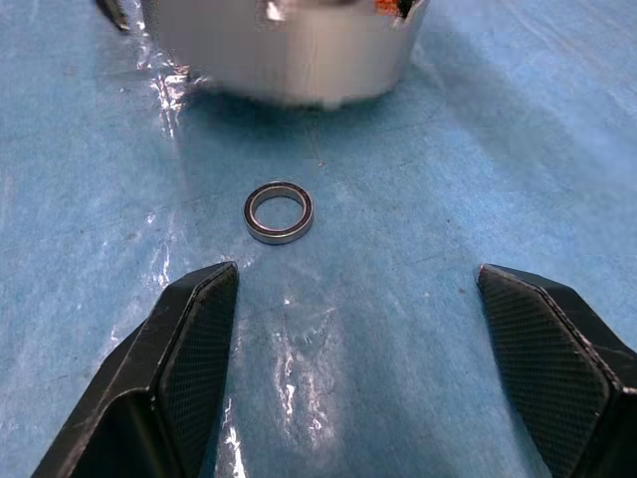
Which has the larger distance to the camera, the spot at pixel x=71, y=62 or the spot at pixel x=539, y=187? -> spot at pixel x=71, y=62
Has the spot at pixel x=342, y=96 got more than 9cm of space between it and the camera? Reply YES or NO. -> YES
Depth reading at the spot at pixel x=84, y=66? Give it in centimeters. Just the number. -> 15.3
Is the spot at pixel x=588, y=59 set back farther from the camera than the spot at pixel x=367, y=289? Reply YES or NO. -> YES
